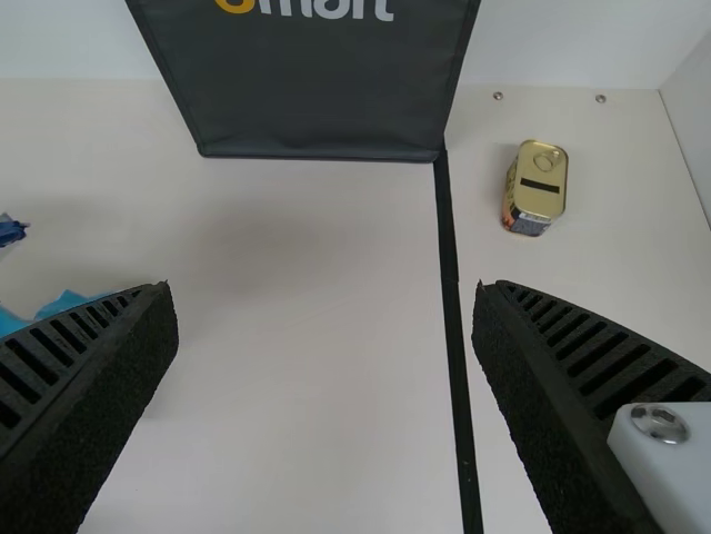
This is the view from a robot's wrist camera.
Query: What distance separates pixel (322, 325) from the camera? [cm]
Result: 45.0 centimeters.
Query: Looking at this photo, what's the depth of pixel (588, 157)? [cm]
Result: 55.0 centimeters.
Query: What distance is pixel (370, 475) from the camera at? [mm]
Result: 392 millimeters.
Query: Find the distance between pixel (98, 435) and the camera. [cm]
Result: 7.7 centimeters.
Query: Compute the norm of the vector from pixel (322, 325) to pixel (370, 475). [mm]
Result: 148 millimeters.
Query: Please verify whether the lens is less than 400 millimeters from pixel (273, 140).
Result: Nope.
